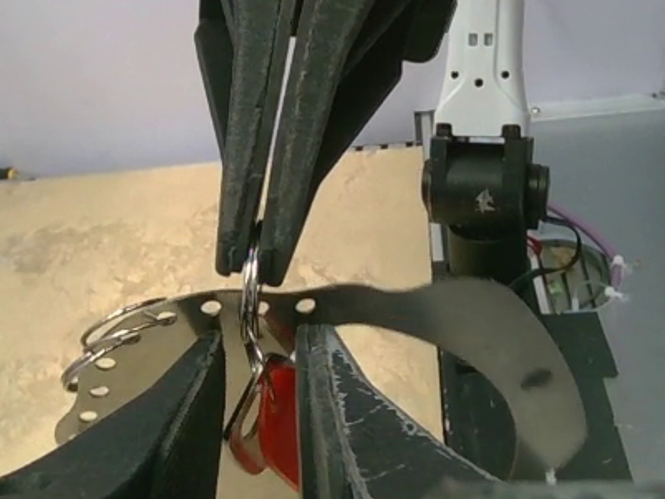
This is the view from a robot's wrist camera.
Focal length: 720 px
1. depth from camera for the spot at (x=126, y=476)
7.7 centimeters
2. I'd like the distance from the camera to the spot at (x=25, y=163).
92.4 centimeters
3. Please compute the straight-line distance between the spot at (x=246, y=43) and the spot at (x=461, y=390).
44.6 centimeters
